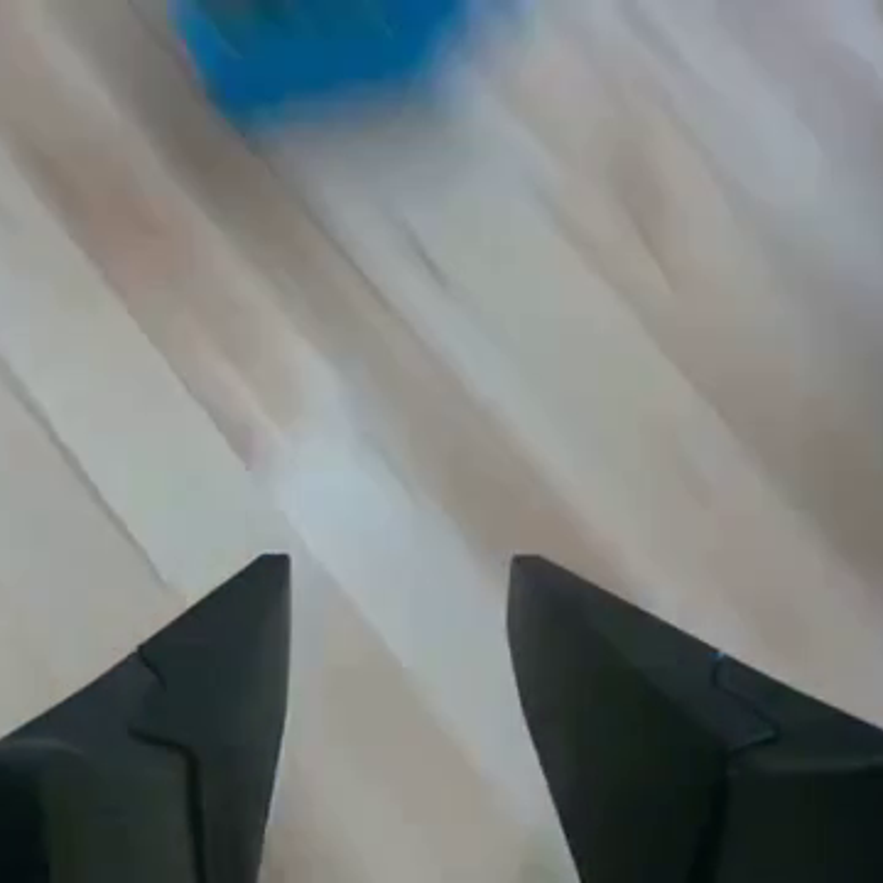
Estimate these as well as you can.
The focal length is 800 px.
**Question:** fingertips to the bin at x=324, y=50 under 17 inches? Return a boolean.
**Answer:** true

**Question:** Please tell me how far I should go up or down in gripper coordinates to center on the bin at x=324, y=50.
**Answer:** up: 3.4 inches

